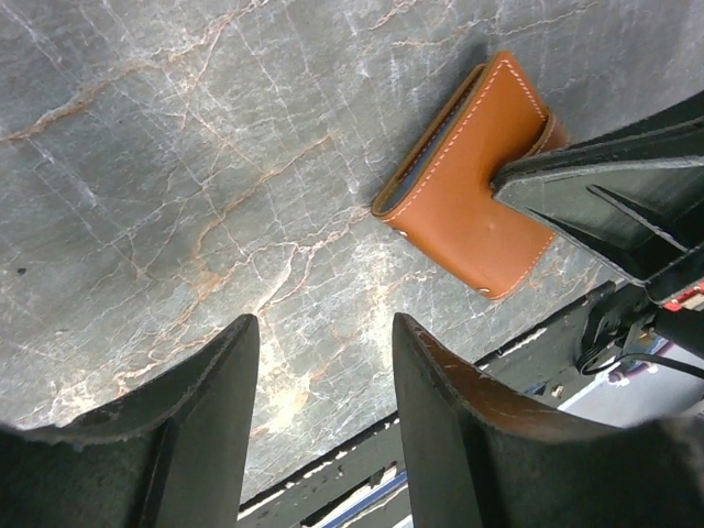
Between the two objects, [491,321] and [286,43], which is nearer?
[286,43]

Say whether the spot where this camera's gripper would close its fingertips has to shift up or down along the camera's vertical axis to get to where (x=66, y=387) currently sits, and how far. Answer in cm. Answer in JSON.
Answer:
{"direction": "down", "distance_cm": 2.3}

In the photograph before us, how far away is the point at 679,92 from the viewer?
0.288 m

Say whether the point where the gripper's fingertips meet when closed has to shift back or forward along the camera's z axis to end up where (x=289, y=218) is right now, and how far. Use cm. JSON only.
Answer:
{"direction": "forward", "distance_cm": 2.5}

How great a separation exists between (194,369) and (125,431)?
3.6 cm

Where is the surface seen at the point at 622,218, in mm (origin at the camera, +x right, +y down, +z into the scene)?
(113, -19, 203)

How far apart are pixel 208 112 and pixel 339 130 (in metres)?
0.048

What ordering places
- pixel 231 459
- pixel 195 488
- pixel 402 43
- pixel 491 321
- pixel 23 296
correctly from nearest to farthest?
pixel 195 488 → pixel 231 459 → pixel 23 296 → pixel 402 43 → pixel 491 321

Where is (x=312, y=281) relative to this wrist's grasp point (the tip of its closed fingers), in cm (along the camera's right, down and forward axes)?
(-0.7, -1.2, 4.6)

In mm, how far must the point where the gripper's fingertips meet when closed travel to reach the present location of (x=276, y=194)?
50

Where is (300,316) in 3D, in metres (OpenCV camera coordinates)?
(-0.022, 0.022, 0.200)

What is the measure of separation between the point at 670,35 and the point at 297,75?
220 mm

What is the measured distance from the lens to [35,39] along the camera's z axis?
109 millimetres

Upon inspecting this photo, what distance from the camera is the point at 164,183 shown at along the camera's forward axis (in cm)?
14.2

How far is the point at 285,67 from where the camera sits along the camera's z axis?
0.147m

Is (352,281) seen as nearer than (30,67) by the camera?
No

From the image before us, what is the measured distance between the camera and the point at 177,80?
131 mm

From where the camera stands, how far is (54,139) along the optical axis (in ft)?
0.396

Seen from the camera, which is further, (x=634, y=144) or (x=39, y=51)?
(x=634, y=144)

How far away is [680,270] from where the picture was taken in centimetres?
19.8

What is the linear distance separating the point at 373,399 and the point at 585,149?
0.522 ft

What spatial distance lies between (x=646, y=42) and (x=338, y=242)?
0.635 feet

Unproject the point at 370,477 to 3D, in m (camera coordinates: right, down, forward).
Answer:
(0.011, 0.134, 0.298)

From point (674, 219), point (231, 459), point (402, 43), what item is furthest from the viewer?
point (674, 219)

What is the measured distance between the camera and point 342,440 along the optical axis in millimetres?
261

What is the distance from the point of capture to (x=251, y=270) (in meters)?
0.175

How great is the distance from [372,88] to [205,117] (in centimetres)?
6.1
